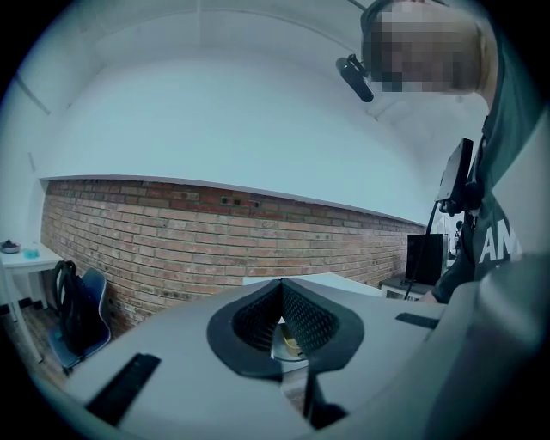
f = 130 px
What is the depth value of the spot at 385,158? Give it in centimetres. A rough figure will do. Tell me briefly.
It's roughly 116 centimetres from the lens.
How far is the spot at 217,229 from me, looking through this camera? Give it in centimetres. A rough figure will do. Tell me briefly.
Maybe 71 centimetres.
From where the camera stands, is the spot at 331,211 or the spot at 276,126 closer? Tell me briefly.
The spot at 276,126.
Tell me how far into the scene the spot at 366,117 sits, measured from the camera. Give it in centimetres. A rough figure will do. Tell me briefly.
Roughly 120 centimetres.
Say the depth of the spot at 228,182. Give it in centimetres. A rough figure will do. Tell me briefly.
The camera is 63 centimetres from the spot at 228,182.
